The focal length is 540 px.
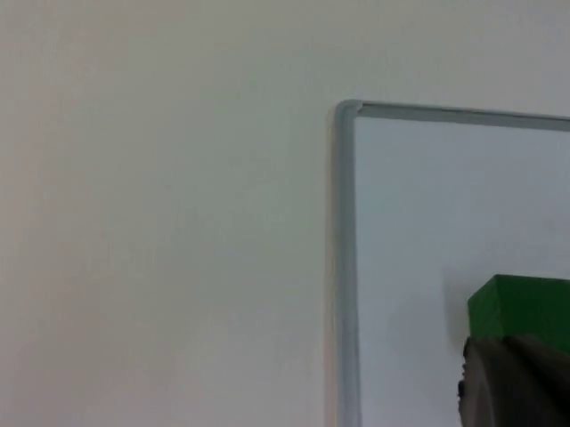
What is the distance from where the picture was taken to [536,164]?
473mm

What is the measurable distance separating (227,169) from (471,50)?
28.1cm

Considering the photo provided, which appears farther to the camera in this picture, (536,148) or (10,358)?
(536,148)

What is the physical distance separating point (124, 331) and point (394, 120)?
0.930 feet

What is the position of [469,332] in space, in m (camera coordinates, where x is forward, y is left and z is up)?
(0.387, -0.128, -0.077)

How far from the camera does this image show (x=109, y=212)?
0.402 meters

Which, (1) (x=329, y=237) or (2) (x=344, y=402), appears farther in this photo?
(1) (x=329, y=237)

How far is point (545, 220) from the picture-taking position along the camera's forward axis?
1.458ft

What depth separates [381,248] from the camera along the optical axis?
41.3cm

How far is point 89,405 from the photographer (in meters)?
0.333

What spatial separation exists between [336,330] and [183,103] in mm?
230

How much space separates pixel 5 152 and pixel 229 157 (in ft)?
0.550

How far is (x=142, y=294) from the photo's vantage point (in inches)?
14.67

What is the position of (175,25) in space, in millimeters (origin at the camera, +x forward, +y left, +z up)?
(509, 105, 183)

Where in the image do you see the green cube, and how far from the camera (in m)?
[522, 307], 0.336 m

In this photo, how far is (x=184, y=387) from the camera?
13.60 inches

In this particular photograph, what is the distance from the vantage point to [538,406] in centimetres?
8.7
